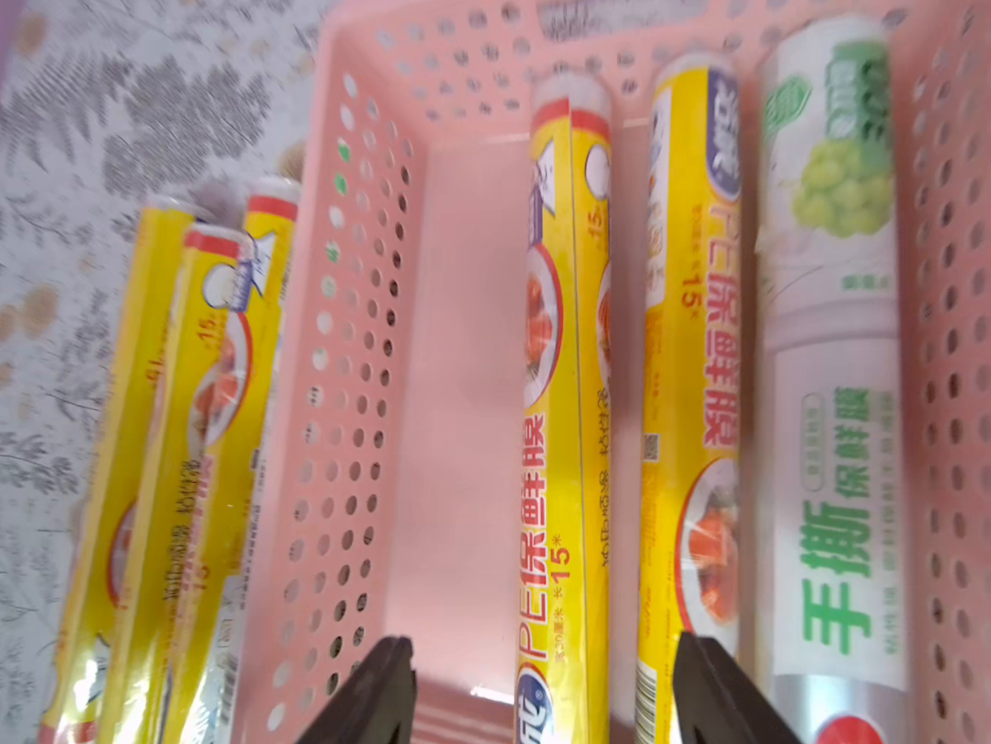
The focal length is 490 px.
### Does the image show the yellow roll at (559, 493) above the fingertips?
yes

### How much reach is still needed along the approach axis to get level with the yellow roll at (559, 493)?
9.9 cm

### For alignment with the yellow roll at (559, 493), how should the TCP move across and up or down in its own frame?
right: 0.7 cm; down: 3.5 cm

